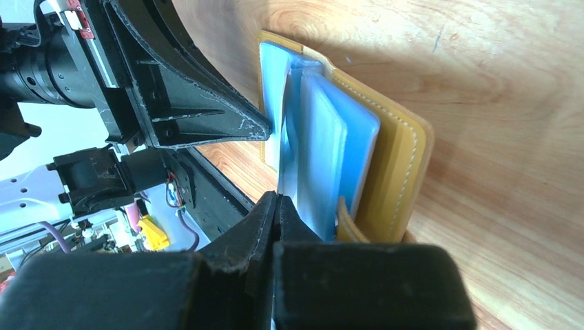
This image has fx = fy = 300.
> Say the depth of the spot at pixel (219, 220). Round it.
15 in
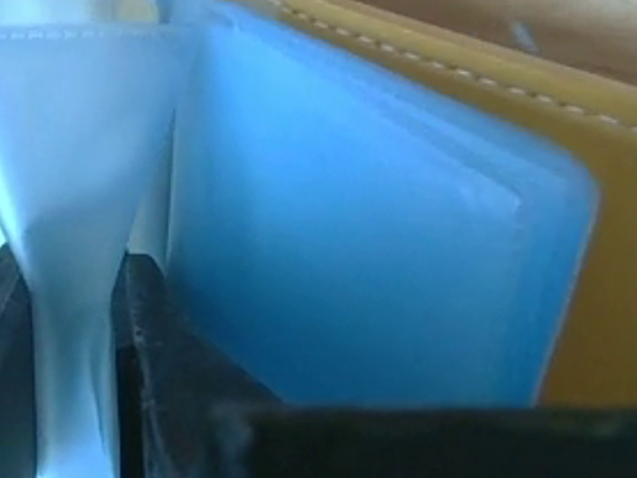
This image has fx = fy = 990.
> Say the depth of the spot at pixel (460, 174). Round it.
4 in
